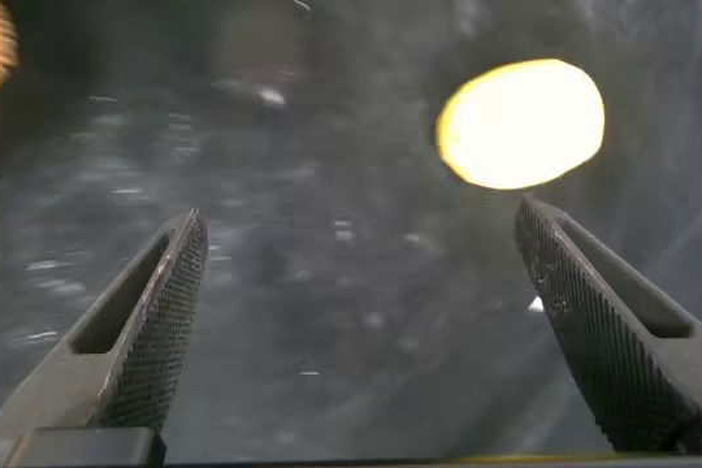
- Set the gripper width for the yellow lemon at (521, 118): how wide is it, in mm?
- 82 mm
